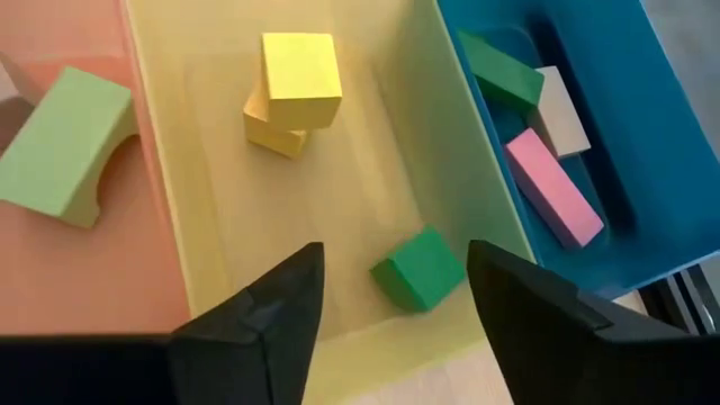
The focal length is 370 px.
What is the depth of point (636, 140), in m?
0.216
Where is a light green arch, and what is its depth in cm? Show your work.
Location: (68, 140)
Edges: (38, 211), (101, 78)
Size in pixels = sqrt((101 - 38)^2 + (211 - 78)^2) = 147 px
Physical size: about 6.0 cm
Distance = focal length * physical size / size in pixels = 370 * 6.0 / 147 = 15.1 cm
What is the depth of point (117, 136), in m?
0.157
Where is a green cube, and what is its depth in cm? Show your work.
Location: (419, 267)
Edges: (397, 245), (440, 302)
Size in pixels = sqrt((440 - 397)^2 + (302 - 245)^2) = 71 px
Physical size: about 3.3 cm
Distance = focal length * physical size / size in pixels = 370 * 3.3 / 71 = 17.2 cm
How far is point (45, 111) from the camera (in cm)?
14.6
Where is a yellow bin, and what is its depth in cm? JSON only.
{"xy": [214, 248], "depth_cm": 17.7}
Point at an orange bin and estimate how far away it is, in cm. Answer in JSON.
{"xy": [68, 281], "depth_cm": 16.0}
